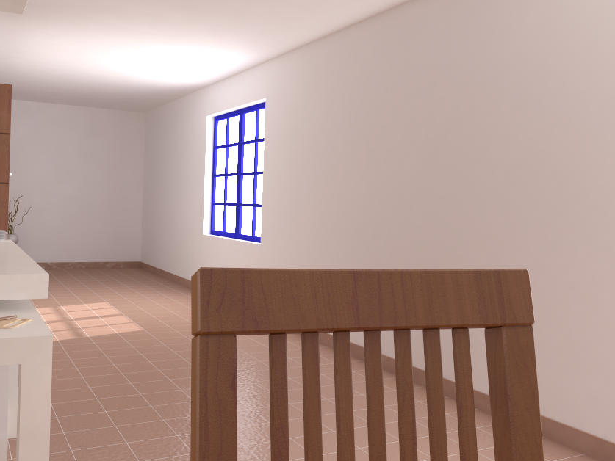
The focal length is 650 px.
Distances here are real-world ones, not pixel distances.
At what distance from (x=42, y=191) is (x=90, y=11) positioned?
5606 mm

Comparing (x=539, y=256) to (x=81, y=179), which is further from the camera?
(x=81, y=179)

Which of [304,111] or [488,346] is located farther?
[304,111]

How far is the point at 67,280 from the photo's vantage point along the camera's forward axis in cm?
869

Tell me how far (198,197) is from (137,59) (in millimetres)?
2103

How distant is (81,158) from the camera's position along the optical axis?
10.1 m

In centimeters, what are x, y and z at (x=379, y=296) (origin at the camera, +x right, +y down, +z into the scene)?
(7, 6, 61)

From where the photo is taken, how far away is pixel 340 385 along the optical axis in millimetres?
591

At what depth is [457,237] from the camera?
3861 mm

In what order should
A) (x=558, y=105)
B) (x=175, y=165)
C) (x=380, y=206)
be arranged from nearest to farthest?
(x=558, y=105), (x=380, y=206), (x=175, y=165)

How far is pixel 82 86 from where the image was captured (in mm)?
8168

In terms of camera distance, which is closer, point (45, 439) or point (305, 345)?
point (305, 345)

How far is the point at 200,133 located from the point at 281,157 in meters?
2.37

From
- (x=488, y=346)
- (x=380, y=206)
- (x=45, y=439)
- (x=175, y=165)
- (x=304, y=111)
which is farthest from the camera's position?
(x=175, y=165)

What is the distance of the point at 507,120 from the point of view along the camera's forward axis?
11.5 feet

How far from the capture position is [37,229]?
981 centimetres

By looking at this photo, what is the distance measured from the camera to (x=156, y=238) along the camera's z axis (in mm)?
9729

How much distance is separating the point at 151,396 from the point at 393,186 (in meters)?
2.05

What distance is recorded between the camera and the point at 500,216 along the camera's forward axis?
3.56 meters

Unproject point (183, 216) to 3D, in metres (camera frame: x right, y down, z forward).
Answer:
(-1.63, -0.18, 8.60)

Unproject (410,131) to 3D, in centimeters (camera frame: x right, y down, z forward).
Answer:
(68, -66, 428)

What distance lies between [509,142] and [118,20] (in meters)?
3.21

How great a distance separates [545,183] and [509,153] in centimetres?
30
